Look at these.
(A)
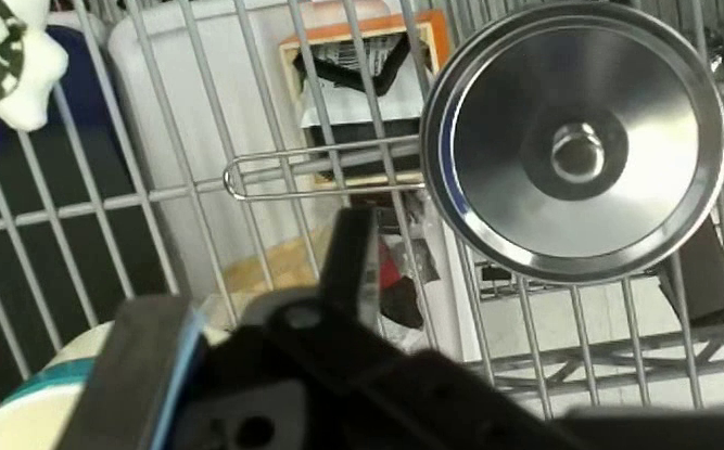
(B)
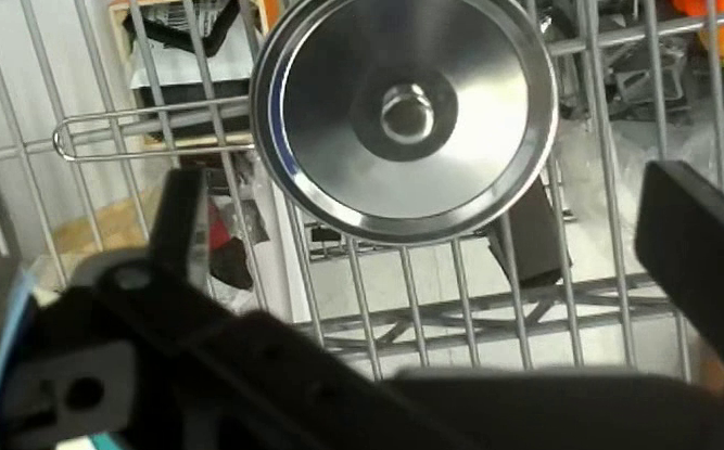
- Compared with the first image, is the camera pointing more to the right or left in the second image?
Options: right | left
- right
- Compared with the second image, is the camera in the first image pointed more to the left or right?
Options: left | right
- left
